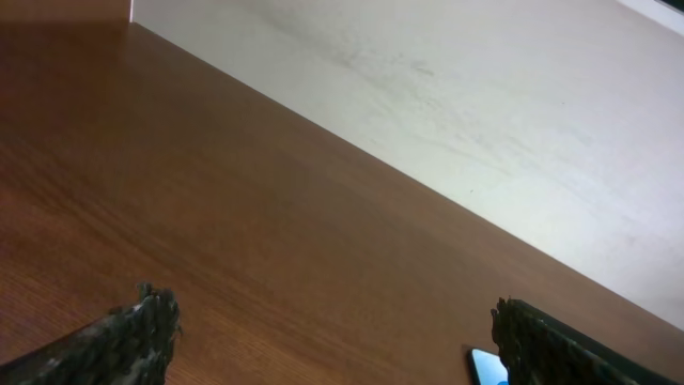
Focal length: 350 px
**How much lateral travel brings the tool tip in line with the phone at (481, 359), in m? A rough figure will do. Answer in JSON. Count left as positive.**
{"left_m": -0.14}

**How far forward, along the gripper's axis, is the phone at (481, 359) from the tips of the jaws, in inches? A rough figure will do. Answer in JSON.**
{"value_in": 6}

